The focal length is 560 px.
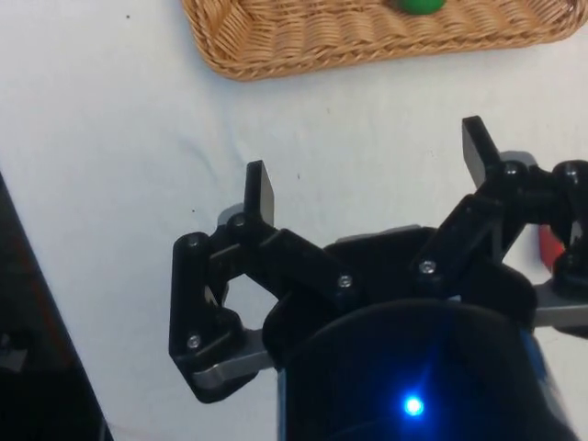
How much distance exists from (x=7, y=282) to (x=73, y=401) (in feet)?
1.274

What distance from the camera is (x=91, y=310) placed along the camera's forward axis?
0.620 metres

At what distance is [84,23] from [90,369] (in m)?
0.387

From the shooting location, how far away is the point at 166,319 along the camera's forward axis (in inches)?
24.37

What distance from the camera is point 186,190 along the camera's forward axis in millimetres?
548

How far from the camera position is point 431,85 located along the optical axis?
491 mm

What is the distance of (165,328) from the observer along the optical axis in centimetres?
62.5

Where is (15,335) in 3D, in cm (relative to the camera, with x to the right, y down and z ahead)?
(-83.5, 31.3, 167.6)

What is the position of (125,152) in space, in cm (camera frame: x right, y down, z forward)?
(-16.2, -7.4, 53.4)

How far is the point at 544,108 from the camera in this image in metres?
0.495

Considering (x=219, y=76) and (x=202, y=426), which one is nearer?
(x=219, y=76)

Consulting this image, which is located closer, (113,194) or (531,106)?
(531,106)

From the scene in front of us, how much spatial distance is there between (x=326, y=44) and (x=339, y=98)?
3.01 inches

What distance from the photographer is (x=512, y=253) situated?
55.9cm

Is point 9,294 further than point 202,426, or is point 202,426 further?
point 9,294

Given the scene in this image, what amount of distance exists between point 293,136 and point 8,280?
4.488ft

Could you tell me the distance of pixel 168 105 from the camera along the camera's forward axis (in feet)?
1.677
